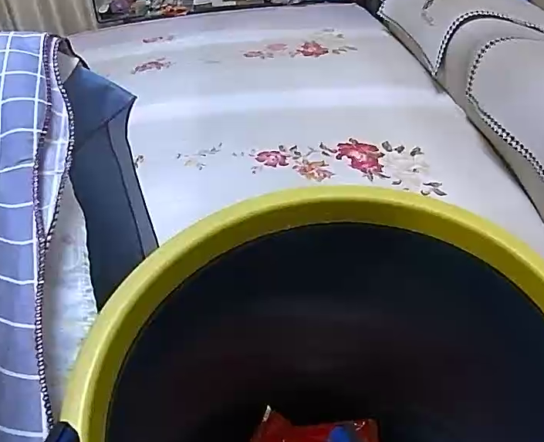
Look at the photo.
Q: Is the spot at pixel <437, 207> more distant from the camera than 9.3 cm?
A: yes
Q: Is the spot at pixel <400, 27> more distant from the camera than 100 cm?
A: yes
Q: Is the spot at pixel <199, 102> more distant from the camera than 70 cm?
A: yes
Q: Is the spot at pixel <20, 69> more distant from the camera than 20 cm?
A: yes
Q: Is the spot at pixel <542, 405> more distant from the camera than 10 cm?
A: yes
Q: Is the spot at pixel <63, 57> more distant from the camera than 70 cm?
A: no
